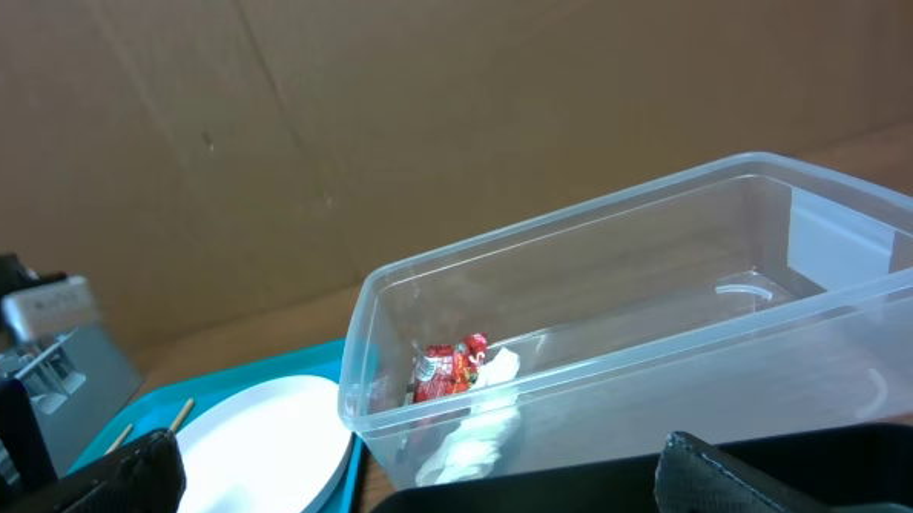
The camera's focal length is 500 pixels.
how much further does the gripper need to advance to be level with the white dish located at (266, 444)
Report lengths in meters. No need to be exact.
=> about 0.25 m
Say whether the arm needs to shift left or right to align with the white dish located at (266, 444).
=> left
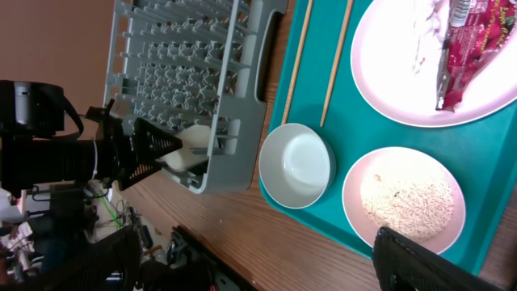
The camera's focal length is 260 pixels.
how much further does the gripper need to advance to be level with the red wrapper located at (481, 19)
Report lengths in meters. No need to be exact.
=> about 0.21 m
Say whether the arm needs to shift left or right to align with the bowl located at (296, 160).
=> right
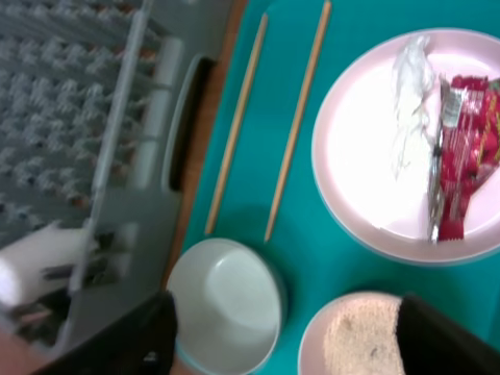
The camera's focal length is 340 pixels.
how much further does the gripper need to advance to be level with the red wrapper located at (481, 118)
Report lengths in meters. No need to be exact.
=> about 0.18 m
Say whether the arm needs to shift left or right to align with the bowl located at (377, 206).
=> right
